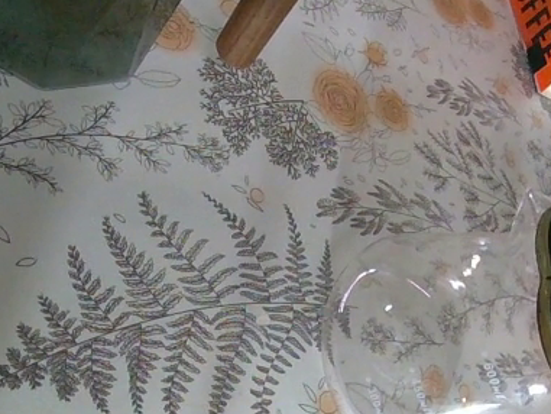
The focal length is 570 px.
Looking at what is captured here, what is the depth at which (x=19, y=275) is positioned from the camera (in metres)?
0.195

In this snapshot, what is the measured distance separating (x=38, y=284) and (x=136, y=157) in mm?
66

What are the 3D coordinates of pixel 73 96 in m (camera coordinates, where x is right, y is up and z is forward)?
(-0.081, 0.044, 0.229)

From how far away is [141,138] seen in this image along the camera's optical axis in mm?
240

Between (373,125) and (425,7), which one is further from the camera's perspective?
(425,7)

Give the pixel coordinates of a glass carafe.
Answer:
(446, 348)

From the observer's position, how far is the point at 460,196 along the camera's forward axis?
14.11 inches

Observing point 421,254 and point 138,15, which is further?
point 421,254

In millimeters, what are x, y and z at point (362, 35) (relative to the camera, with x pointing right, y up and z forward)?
(54, 106, 354)

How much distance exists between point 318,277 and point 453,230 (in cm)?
11.6

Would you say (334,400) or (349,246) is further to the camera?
(349,246)

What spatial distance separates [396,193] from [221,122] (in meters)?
0.115

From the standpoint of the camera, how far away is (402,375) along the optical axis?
281 mm

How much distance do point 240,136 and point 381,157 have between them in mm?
95

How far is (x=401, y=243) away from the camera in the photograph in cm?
30.6

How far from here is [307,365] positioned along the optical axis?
0.819 ft

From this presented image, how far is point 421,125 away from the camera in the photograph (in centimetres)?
35.9

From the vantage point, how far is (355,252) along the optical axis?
0.290 metres
